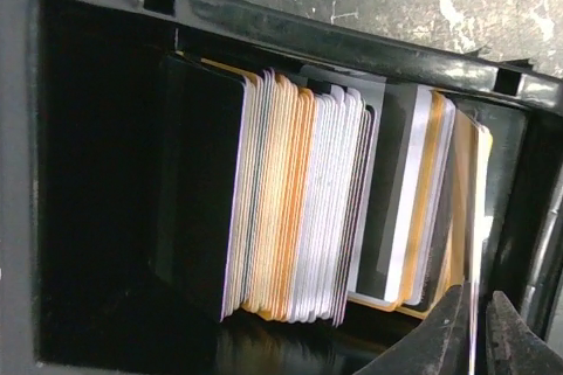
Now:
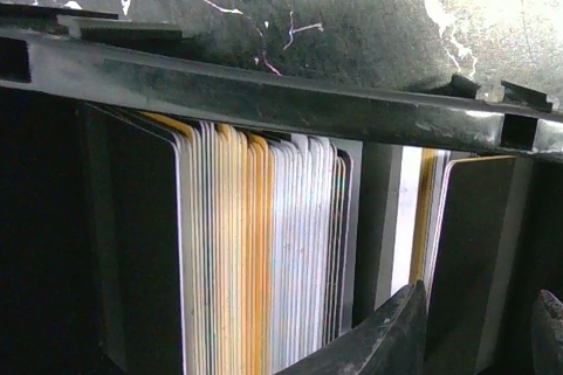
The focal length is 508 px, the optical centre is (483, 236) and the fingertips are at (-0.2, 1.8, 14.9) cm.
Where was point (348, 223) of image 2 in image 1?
[366, 173]
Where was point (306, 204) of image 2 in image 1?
[336, 151]
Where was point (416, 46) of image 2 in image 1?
[431, 36]
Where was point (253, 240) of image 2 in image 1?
[292, 180]
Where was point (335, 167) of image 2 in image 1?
[362, 119]
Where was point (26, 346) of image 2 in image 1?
[90, 255]
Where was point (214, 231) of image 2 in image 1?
[264, 171]
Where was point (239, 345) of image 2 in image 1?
[270, 270]
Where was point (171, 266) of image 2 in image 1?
[225, 201]
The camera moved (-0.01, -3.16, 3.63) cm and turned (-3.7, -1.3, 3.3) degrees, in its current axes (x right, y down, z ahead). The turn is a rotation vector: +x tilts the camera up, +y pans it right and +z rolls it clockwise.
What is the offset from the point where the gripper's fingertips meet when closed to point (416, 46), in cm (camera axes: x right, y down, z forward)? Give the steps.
In image 1: (431, 36)
Lens distortion: small
With the camera's turn undone = (431, 36) rotated by (3.7, 1.3, -3.3) degrees = (429, 1)
Shift in y = 1 - 46 = -45 px
Pixels from centre = 1 - 236 = -235 px
Depth = (focal length * move down - pixels from centre * move ahead) / shift = (508 * (-3.16) - (-235) * 3.63) / (-45) = (-1605.28 - (-853.05)) / (-45) = -752.23 / (-45) = 16.7 cm
Right of the camera = (x - centre x) * depth / focal length = (416 - 483) * 16.7 / 508 = -2.2 cm
Down from the camera = (y - centre y) * depth / focal length = (46 - 236) * 16.7 / 508 = -6.2 cm
From the fingertips = (right, down, depth) - fingertips = (-2.2, -6.2, 16.7) - (-0.2, 1.8, 14.9) = (-2.0, -8.0, 1.8) cm
Between the fingers? no
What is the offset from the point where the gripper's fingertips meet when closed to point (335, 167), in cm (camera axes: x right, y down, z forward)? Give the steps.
In image 1: (362, 119)
Lens distortion: small
With the camera's turn undone = (362, 119) rotated by (3.7, 1.3, -3.3) degrees = (365, 92)
Shift in y = 92 - 167 = -75 px
Pixels from centre = 92 - 236 = -144 px
Depth = (focal length * move down - pixels from centre * move ahead) / shift = (508 * (-3.16) - (-144) * 3.63) / (-75) = (-1605.28 - (-522.72)) / (-75) = -1082.56 / (-75) = 14.4 cm
Right of the camera = (x - centre x) * depth / focal length = (335 - 483) * 14.4 / 508 = -4.2 cm
Down from the camera = (y - centre y) * depth / focal length = (167 - 236) * 14.4 / 508 = -2.0 cm
From the fingertips = (right, down, depth) - fingertips = (-4.2, -2.0, 14.4) - (-0.2, 1.8, 14.9) = (-4.0, -3.8, -0.5) cm
Between the fingers? no
